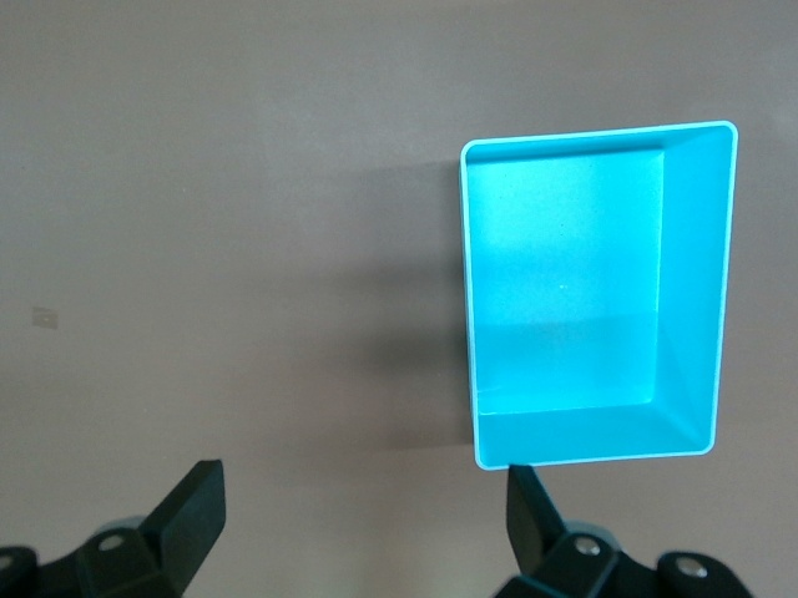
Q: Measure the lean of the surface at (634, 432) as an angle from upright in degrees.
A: Around 2°.
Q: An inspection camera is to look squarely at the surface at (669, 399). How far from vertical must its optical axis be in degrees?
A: Around 87°.
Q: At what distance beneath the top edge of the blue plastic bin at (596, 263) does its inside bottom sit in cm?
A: Around 9.8 centimetres.
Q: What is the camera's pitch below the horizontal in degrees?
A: Around 78°.
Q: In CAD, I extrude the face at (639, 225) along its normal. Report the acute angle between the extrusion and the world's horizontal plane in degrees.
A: Around 90°.
